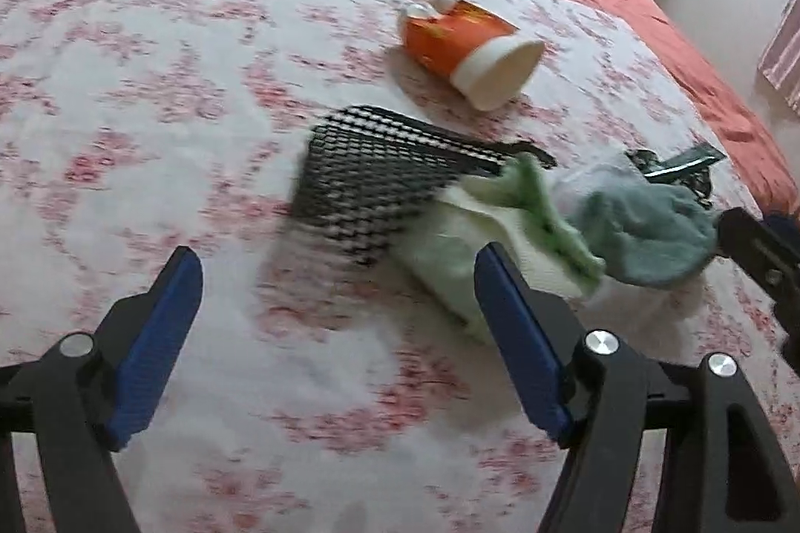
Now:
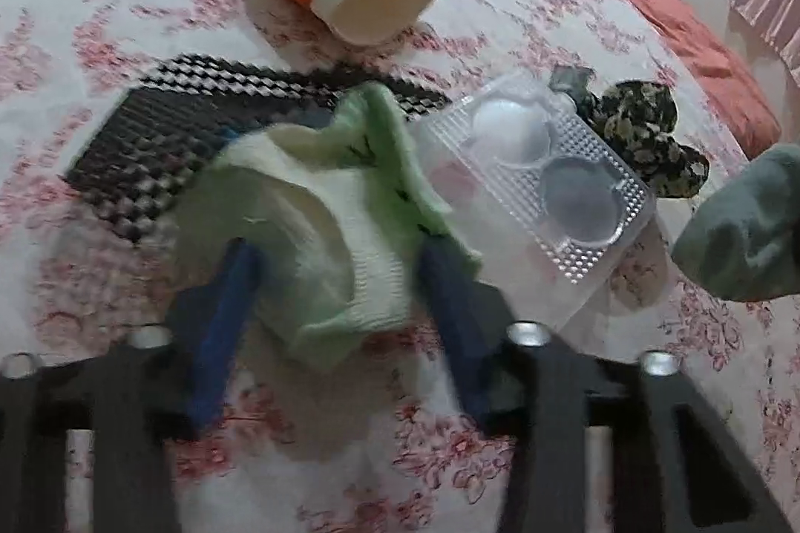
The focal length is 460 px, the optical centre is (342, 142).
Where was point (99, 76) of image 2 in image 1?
[279, 115]
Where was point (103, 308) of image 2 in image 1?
[320, 303]
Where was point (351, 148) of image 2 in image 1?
[511, 195]
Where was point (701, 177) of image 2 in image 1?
hidden
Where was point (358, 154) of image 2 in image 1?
[515, 199]
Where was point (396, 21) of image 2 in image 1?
[508, 94]
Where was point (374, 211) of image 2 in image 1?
[536, 232]
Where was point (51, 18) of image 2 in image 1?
[214, 55]
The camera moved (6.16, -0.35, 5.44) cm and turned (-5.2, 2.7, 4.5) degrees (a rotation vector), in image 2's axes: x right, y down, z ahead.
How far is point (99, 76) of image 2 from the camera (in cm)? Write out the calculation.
Match in image 1: (279, 115)
Lens distortion: too large to triangulate
Estimated depth ≈ 18.4 cm
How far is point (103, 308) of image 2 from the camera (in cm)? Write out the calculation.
Match in image 1: (320, 303)
Lens distortion: too large to triangulate
Estimated depth ≈ 12.2 cm
